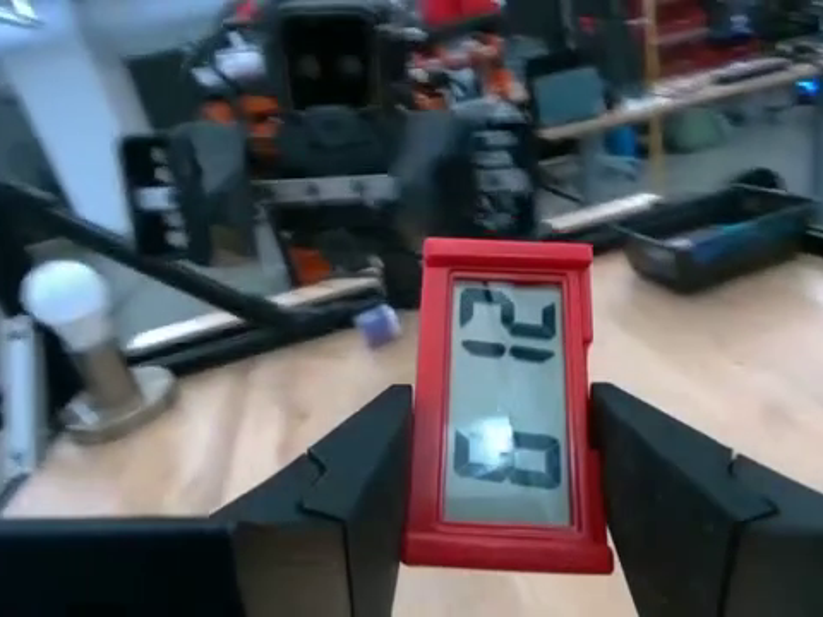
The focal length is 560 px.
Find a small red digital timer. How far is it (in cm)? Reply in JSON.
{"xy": [511, 403], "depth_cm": 10.3}
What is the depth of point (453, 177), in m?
0.230
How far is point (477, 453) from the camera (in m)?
0.099
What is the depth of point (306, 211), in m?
0.252
